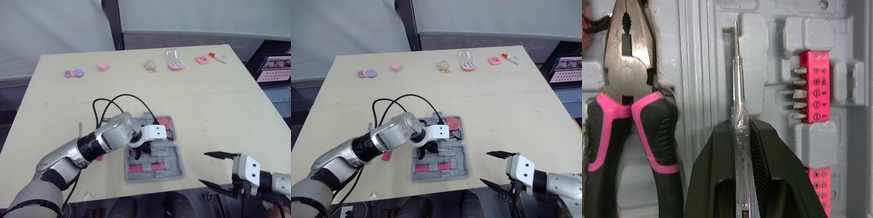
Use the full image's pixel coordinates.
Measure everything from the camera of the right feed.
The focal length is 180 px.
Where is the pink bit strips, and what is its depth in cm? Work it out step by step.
Pixel: (814, 87)
Opposite edges: (814, 51), (816, 122)
Size in pixels = √((816 - 814)² + (122 - 51)²) = 71 px
True size ≈ 4.5 cm
Distance = focal length × true size / size in pixels = 180 × 4.5 / 71 = 11.4 cm
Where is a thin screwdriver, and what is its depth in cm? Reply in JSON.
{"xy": [736, 81], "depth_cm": 10.5}
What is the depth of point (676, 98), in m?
0.103
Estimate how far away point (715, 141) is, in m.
0.079
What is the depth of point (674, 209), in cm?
10.4
